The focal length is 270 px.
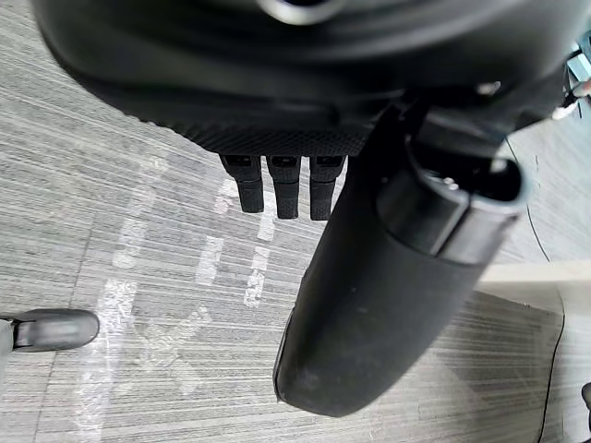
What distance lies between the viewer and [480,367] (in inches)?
43.37

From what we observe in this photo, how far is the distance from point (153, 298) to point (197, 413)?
0.258 metres

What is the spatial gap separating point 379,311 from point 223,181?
0.632 meters

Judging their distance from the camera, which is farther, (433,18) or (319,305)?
(319,305)

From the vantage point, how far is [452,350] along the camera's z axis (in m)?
1.024

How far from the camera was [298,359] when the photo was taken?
0.071 m

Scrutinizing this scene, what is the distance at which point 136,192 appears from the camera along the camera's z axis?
53.3 centimetres

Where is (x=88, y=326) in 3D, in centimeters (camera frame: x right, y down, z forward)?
(-38.9, 16.3, 48.8)

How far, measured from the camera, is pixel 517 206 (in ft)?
0.151

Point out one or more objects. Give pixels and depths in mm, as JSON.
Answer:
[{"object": "taped floor", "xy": [139, 232], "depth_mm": 539}]

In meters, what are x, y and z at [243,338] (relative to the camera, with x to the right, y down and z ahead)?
(-0.152, 0.241, 0.643)

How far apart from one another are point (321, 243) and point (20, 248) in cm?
60.4

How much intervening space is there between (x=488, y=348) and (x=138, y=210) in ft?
4.360

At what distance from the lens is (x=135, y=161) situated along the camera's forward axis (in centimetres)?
53.8

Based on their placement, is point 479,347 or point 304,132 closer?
point 304,132

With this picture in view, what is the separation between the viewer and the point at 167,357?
22.14 inches

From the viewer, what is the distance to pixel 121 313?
53.1 centimetres

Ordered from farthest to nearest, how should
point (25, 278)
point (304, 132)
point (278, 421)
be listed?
point (278, 421) > point (25, 278) > point (304, 132)
